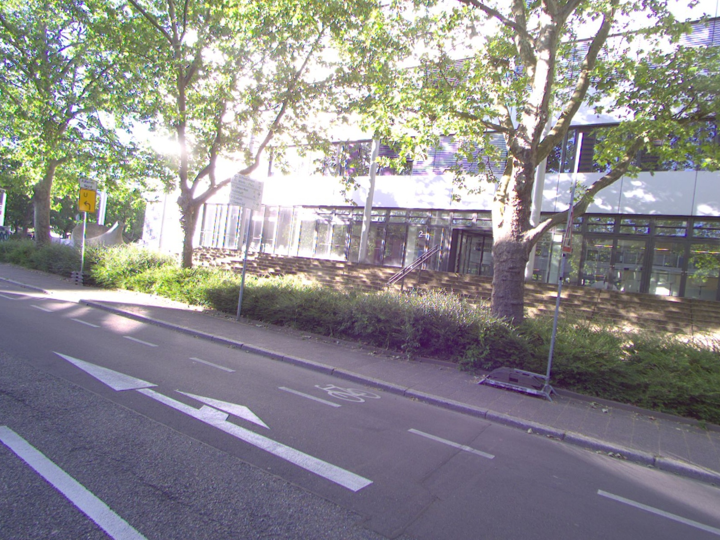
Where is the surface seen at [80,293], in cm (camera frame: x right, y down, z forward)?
(-825, 68, 1333)

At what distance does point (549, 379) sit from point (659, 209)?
1434 cm

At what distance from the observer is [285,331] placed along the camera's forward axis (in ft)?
34.8

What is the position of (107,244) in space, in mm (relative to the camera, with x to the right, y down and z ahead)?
(-10217, -974, 18330)

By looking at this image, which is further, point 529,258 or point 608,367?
point 529,258

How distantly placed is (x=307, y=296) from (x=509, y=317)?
5.08 meters

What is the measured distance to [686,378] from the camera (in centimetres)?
679

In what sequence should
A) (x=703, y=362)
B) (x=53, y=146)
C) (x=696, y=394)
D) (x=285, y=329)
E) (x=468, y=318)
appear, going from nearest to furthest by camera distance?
(x=696, y=394), (x=703, y=362), (x=468, y=318), (x=285, y=329), (x=53, y=146)

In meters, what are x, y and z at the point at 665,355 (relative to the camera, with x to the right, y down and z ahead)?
(5.17, 1.39, 7.35)

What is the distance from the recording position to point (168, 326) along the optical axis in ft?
32.7

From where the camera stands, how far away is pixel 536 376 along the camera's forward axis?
23.5ft

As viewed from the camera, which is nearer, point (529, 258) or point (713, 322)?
point (529, 258)

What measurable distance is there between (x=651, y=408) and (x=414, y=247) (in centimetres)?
1813

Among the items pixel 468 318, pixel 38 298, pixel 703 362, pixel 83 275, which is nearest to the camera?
pixel 703 362

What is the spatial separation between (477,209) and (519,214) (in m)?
13.4

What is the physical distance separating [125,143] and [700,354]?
77.5ft

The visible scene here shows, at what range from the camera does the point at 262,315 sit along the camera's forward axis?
11.3 m

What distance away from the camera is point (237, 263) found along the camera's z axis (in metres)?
22.8

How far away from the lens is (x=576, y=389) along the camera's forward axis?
7308 millimetres

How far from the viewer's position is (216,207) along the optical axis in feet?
107

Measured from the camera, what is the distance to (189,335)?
952cm

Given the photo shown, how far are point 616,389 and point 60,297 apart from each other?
13852mm

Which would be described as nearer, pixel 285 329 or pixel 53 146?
pixel 285 329
